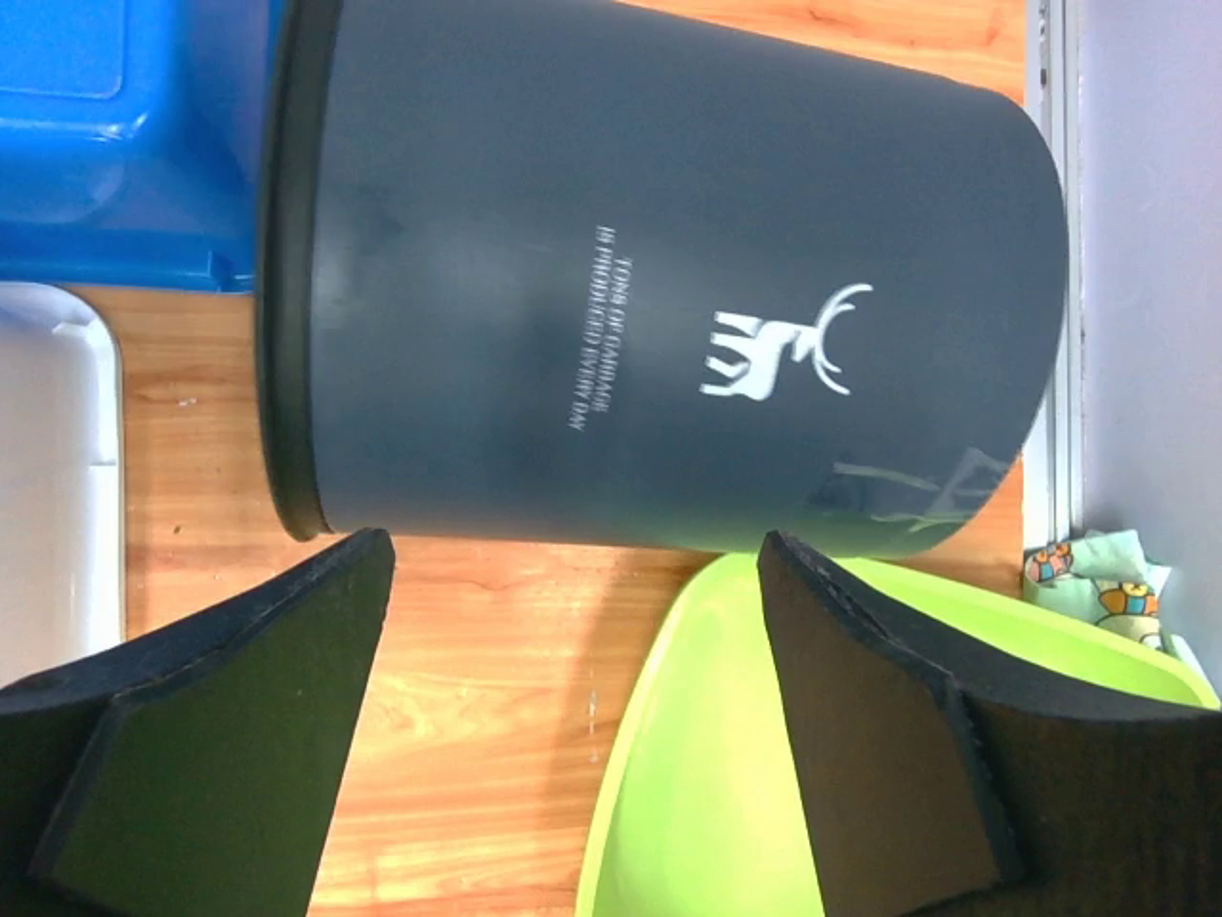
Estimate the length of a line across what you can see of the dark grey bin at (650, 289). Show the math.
Real size ≈ 25.9 cm
Opposite edges: (259, 265), (1067, 286)
Apparent size = √((1067 - 259)² + (286 - 265)²) = 808 px
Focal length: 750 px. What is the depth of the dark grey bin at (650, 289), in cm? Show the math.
Depth = focal length × real size / apparent size = 750 × 25.9 / 808 = 24.0 cm
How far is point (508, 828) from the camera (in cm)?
43.4
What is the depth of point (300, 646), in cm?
10.7
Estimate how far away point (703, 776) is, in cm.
45.3
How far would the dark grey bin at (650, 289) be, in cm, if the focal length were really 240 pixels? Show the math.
Depth = focal length × real size / apparent size = 240 × 25.9 / 808 = 7.7 cm
